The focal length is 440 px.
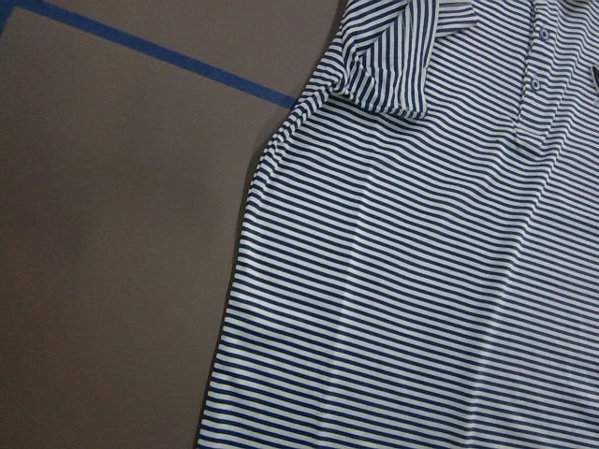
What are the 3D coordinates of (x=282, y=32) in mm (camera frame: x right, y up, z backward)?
(-14, 152, -339)

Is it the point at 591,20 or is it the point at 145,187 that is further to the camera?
the point at 591,20

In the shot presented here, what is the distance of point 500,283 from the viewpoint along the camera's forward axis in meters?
0.36

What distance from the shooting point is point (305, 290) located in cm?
31.6

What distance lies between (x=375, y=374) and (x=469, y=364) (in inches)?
3.16

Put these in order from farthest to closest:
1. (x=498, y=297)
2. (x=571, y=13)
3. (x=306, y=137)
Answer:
(x=571, y=13) → (x=498, y=297) → (x=306, y=137)

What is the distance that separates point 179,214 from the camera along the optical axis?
300mm

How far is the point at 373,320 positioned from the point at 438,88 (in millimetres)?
202

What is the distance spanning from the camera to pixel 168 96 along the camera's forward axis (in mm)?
308

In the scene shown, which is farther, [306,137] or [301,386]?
[306,137]

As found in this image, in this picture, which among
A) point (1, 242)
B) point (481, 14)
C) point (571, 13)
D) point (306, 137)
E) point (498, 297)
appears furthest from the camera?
point (571, 13)

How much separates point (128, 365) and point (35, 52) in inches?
8.48

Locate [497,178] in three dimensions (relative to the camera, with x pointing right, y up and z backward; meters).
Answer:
(0.168, 0.042, -0.371)

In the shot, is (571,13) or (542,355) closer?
(542,355)

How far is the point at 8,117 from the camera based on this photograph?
0.28 metres

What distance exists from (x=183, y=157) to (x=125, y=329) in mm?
122

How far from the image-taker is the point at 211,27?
32.3 centimetres

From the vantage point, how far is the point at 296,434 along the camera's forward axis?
0.988 feet

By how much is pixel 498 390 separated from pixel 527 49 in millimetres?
299

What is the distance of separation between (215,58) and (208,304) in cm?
17.9

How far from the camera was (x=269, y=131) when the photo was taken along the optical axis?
1.069 feet

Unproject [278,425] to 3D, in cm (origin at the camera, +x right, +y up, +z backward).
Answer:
(-1.5, -13.6, -29.9)

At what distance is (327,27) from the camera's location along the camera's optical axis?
351 millimetres
